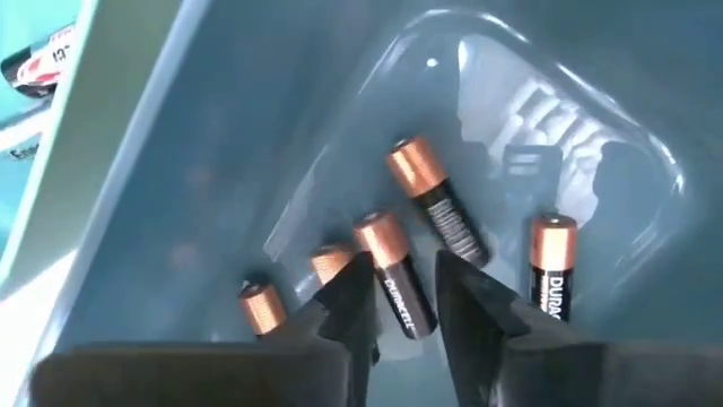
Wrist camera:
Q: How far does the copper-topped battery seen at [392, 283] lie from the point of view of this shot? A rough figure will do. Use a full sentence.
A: The z-distance from the camera to the copper-topped battery seen at [392, 283] is 123mm.
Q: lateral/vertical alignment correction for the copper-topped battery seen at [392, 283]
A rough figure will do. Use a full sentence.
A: Centering the claw on the copper-topped battery seen at [392, 283] means moving it 2mm to the left and 11mm down.
